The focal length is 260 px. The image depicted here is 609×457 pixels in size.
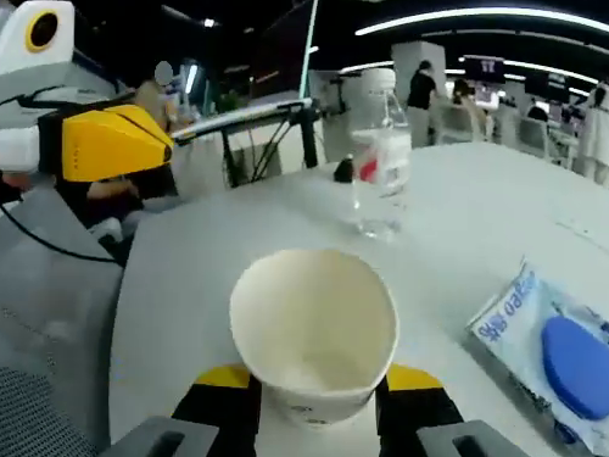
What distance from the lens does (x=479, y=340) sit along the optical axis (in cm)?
13.9

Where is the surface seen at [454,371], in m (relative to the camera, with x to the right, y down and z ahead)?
(0.095, 0.089, 0.124)

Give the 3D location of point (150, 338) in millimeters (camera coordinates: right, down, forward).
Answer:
(-132, 91, 176)

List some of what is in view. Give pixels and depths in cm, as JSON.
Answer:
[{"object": "white table", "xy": [191, 267], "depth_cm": 26.7}, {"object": "white paper cup", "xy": [313, 329], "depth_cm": 10.8}, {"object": "red label", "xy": [381, 170], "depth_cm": 23.1}]

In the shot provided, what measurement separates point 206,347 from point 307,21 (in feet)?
1.752

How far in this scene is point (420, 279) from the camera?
207mm

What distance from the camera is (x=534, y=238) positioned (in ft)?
0.763

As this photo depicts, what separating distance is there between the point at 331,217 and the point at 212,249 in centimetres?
15.5

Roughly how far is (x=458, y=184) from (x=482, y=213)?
12.4 centimetres

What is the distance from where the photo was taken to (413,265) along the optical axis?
22.7 centimetres

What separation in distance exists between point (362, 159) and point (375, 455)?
237 mm

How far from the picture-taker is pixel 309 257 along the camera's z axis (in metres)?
0.106

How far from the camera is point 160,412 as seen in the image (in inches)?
4.58

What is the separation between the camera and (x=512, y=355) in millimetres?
110

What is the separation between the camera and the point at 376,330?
0.088 meters

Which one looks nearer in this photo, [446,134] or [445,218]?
[445,218]

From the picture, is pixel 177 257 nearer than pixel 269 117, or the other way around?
pixel 177 257
